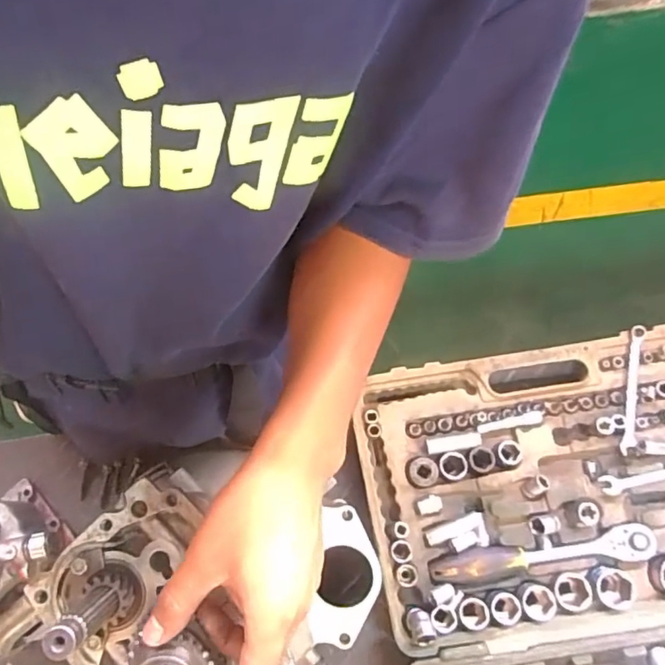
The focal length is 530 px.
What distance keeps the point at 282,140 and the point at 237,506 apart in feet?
0.623

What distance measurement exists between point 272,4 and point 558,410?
0.604 m

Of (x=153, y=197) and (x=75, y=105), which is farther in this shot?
(x=153, y=197)

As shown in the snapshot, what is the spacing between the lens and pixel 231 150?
0.253 metres

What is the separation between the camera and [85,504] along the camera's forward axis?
0.628 metres

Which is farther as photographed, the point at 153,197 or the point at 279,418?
the point at 279,418

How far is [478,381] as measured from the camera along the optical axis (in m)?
0.679

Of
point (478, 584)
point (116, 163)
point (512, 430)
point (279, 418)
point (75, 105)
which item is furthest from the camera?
point (512, 430)

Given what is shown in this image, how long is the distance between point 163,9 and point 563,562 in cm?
66.8

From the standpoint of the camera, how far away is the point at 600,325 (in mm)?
1489

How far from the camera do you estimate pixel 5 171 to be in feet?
0.679

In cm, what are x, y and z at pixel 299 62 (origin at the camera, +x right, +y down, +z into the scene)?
(-1.5, -11.1, 23.4)

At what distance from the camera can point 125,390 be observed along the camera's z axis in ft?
1.323

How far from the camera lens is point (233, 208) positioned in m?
0.283

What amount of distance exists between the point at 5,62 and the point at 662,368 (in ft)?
2.447

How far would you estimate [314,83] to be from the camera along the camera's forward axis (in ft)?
0.806

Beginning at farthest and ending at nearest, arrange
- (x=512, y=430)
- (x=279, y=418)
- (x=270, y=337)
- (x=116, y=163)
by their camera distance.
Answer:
(x=512, y=430) → (x=270, y=337) → (x=279, y=418) → (x=116, y=163)

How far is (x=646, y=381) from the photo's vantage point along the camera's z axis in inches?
27.56

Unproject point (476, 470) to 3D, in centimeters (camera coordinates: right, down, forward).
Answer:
(16.9, 16.7, 64.5)

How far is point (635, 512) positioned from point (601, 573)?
81 mm

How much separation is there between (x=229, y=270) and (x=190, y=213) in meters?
0.051

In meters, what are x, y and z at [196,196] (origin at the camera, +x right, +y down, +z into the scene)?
(-0.069, -0.067, 0.267)

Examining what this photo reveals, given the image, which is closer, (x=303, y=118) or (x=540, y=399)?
(x=303, y=118)
